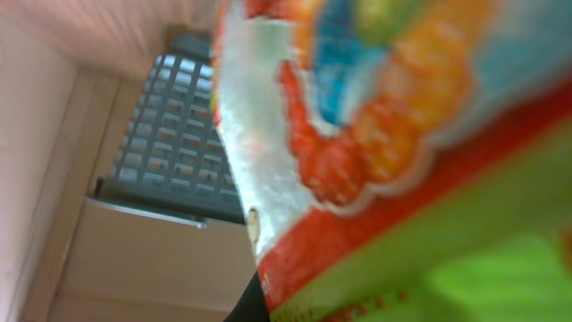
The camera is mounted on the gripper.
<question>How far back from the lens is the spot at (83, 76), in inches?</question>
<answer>The depth is 30.5 inches.</answer>
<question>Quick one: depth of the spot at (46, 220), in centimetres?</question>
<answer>Roughly 73.4 centimetres.</answer>
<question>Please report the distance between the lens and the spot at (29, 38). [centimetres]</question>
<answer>Close to 60.6 centimetres.</answer>
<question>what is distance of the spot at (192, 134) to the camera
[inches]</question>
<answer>Looks like 16.9 inches.</answer>
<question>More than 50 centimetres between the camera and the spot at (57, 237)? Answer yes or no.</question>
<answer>yes</answer>
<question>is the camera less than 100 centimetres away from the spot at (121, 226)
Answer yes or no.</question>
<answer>yes</answer>
